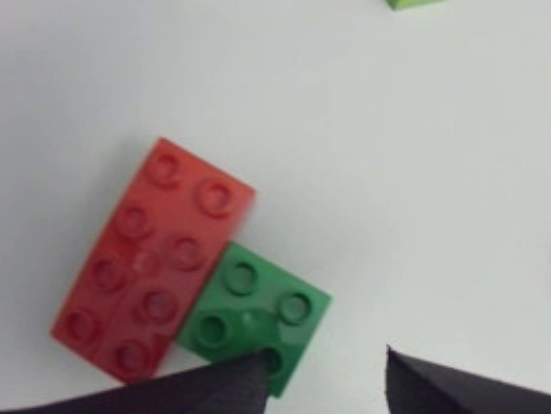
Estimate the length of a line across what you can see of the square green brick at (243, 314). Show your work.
Actual span ≈ 3.0 cm
Edges: (202, 292), (304, 347)
Span in pixels = √((304 − 202)² + (347 − 292)²) = 116 px
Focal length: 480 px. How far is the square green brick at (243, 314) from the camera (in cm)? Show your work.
Distance = focal length × actual span / span in pixels = 480 × 3.0 / 116 = 12.4 cm
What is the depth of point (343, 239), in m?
0.173
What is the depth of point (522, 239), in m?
0.188
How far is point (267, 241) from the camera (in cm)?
16.7
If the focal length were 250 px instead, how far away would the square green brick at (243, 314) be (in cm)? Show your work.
Distance = focal length × actual span / span in pixels = 250 × 3.0 / 116 = 6.5 cm
